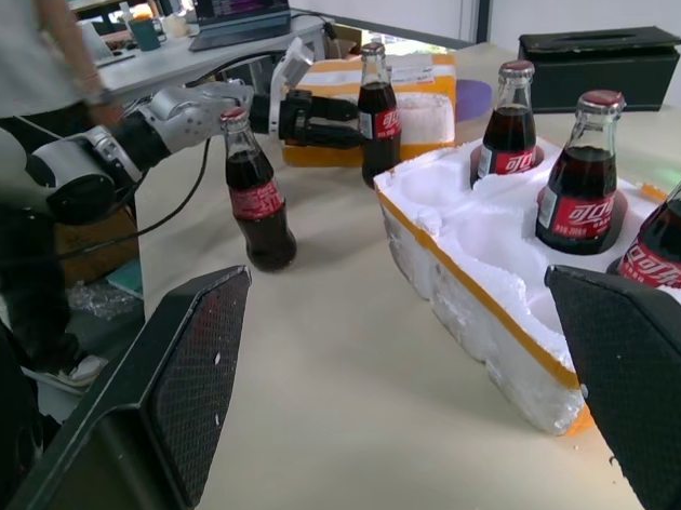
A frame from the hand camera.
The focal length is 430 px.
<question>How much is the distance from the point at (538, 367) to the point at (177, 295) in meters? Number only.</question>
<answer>0.236</answer>
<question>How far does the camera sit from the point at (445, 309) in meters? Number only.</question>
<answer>0.350</answer>
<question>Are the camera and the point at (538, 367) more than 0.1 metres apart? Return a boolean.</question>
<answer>True</answer>
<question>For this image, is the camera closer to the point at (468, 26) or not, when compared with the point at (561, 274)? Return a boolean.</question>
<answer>False</answer>
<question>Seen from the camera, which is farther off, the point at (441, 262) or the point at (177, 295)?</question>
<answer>point at (441, 262)</answer>
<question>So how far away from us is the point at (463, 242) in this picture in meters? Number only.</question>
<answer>0.329</answer>
